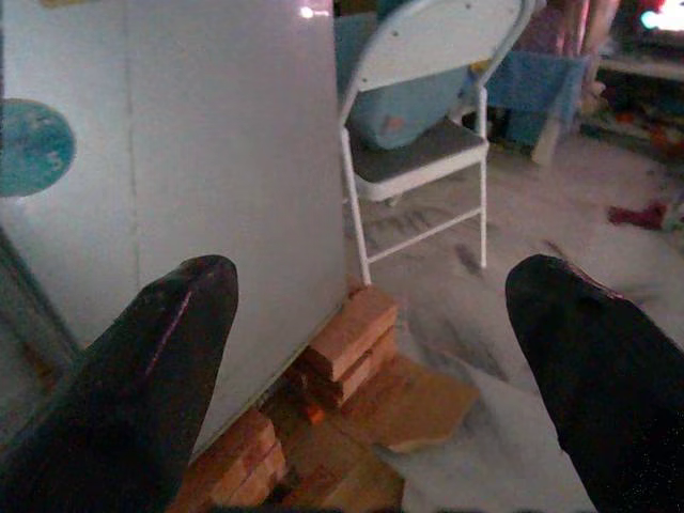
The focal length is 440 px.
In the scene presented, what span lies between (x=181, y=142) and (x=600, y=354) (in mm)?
437

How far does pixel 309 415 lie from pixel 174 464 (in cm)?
86.1

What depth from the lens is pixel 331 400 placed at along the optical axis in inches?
34.66

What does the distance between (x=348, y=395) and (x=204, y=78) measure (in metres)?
0.653

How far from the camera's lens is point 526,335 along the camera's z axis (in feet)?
0.309

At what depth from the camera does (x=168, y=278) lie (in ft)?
0.264

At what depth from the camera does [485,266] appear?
4.098 feet

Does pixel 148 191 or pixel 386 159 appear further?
pixel 386 159

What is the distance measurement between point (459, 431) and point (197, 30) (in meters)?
0.822

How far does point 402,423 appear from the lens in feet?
2.867

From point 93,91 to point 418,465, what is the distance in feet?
2.612

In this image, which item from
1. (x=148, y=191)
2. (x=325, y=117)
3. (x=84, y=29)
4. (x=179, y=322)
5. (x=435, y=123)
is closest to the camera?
(x=179, y=322)

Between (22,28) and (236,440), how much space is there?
58.9cm

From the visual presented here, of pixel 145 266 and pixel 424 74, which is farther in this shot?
pixel 424 74

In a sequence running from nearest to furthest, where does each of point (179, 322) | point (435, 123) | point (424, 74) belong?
1. point (179, 322)
2. point (424, 74)
3. point (435, 123)

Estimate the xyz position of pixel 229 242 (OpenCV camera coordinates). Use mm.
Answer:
(-142, -18, 537)

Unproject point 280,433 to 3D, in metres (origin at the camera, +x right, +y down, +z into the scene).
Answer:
(-0.127, 0.352, 0.869)

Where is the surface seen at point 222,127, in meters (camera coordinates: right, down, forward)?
(-0.132, -0.140, 0.471)

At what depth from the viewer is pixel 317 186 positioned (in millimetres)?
661

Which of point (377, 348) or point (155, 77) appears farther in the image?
point (377, 348)

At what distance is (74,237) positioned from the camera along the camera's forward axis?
38.0 centimetres

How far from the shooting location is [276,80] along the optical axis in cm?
51.5

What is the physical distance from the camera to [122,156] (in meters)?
0.390
